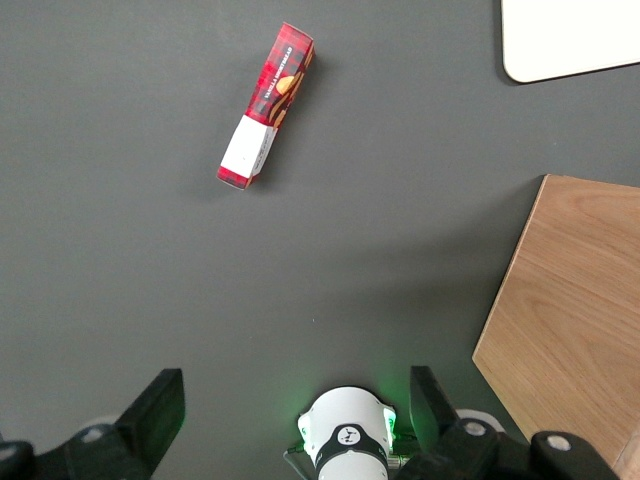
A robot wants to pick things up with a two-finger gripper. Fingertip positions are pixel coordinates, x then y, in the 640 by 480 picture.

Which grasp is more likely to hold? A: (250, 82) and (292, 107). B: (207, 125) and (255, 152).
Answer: A

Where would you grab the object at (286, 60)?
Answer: [[240, 98], [285, 127]]

